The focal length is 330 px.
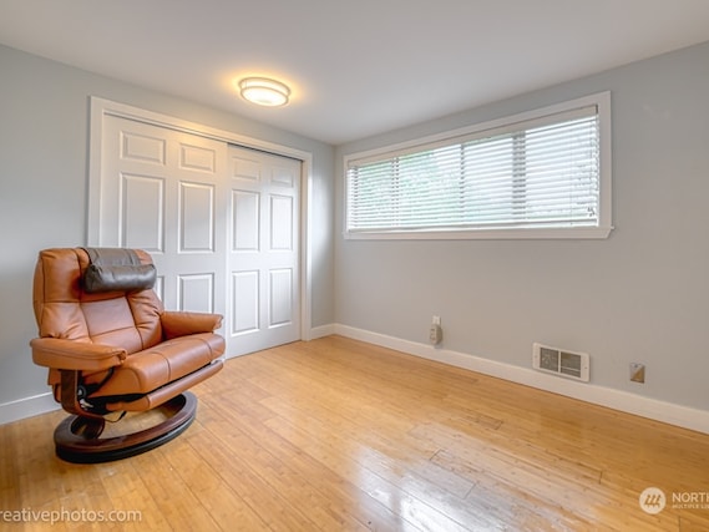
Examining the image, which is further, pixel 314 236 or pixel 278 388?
pixel 314 236

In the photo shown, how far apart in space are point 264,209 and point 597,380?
3.25 meters

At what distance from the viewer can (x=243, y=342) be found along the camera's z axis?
3390 mm

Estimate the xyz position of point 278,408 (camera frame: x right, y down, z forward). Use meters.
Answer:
(-0.51, 0.96, 2.29)

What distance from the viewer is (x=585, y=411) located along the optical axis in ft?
7.05

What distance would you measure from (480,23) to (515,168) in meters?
1.17

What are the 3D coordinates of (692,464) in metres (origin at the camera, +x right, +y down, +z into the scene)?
(1.71, 1.00, 1.60)

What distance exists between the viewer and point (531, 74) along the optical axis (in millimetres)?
2286

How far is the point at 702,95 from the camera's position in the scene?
187cm

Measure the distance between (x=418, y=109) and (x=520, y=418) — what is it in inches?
101

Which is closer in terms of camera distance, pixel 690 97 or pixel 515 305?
pixel 690 97

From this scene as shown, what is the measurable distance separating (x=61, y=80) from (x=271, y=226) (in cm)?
185

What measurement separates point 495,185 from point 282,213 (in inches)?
86.2

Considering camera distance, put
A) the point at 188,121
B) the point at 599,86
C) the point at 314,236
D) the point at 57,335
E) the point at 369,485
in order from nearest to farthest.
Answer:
1. the point at 369,485
2. the point at 57,335
3. the point at 599,86
4. the point at 188,121
5. the point at 314,236

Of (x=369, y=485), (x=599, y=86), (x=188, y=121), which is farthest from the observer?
(x=188, y=121)

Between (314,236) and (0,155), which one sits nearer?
(0,155)

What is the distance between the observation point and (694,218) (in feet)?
6.22

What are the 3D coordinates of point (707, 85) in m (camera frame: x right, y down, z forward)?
(2.07, -1.06, 1.85)

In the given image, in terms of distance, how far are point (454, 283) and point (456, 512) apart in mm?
1948

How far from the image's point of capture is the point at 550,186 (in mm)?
2430

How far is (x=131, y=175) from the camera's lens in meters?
2.64

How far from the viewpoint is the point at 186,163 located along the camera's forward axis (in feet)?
9.56

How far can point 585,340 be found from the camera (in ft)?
7.56
